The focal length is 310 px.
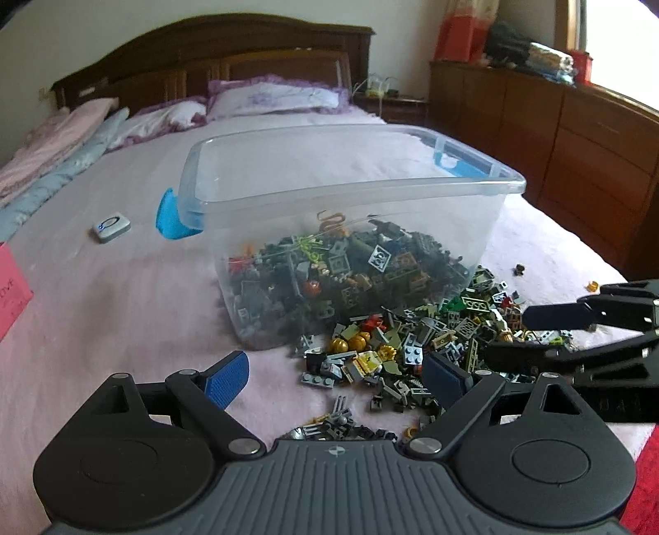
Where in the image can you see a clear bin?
[350, 194]

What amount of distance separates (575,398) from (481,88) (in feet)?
5.985

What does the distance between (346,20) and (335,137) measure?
70.79 inches

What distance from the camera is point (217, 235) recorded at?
0.569 feet

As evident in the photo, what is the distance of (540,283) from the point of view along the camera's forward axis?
32.7 cm

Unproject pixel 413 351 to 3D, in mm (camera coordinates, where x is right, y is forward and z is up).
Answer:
(60, 235, -54)

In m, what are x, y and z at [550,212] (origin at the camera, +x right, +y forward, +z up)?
(0.952, 1.118, 0.313)

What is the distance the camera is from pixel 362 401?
214mm

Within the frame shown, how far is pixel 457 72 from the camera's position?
4.772ft

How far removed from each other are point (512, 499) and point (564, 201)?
4.677ft

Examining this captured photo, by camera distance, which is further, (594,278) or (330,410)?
(594,278)

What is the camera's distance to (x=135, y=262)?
0.341 m

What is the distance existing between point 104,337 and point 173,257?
14.0 centimetres

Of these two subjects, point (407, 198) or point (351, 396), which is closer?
point (407, 198)

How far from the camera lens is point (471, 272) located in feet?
0.951

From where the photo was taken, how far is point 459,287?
0.296m

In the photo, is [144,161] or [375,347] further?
[144,161]

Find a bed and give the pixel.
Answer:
(124, 313)

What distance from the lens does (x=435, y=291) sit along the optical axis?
0.283 meters
